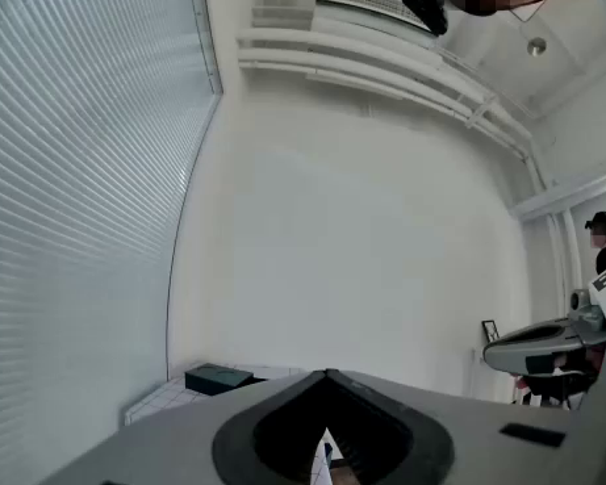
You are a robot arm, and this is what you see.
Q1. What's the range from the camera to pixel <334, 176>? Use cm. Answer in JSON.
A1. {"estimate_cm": 132.9}

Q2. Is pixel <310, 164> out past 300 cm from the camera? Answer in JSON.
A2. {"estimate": false}

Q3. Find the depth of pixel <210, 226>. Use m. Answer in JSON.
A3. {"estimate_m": 1.162}

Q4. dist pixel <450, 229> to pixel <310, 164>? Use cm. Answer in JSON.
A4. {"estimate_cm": 113.3}

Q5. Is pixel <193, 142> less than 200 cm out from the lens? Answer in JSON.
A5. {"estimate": true}

